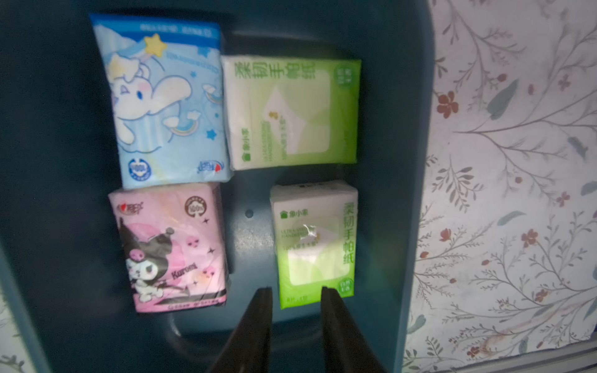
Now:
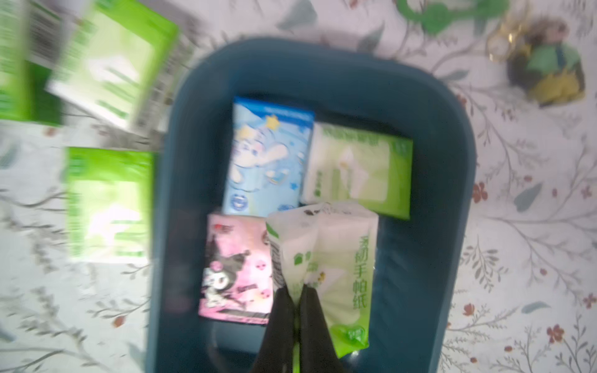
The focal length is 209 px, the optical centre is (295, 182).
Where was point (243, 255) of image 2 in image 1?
[167, 235]
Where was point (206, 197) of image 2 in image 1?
[102, 173]
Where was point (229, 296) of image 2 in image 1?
[165, 284]
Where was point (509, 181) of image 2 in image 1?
[482, 85]
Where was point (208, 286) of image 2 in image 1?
[136, 279]
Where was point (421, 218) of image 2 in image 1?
[377, 143]
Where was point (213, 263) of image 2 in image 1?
[132, 252]
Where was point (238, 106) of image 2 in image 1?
[99, 29]
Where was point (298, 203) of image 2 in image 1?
[227, 158]
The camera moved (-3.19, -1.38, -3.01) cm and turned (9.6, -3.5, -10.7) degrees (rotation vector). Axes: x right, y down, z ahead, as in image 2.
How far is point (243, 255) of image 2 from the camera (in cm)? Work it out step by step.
Same point in image 1: (167, 235)
Lens distortion: small
Corrected for the turn = (167, 235) rotated by (-9.6, 3.5, 10.7) degrees = (168, 247)
Disparity in x = 168 - 243 = -75 px
Pixels from centre = 168 - 295 = -127 px
Depth = (focal length * move right - pixels from centre * move ahead) / disparity = (209 * (-3.19) - (-127) * (-3.01)) / (-75) = (-666.71 - 382.27) / (-75) = -1048.98 / (-75) = 14.0 cm
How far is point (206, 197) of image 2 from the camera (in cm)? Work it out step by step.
Same point in image 1: (102, 173)
Lens distortion: small
Corrected for the turn = (102, 173) rotated by (-9.6, 3.5, 10.7) degrees = (127, 175)
Disparity in x = 127 - 206 = -79 px
Pixels from centre = 127 - 295 = -168 px
Depth = (focal length * move right - pixels from centre * move ahead) / disparity = (209 * (-3.19) - (-168) * (-3.01)) / (-79) = (-666.71 - 505.68) / (-79) = -1172.39 / (-79) = 14.8 cm
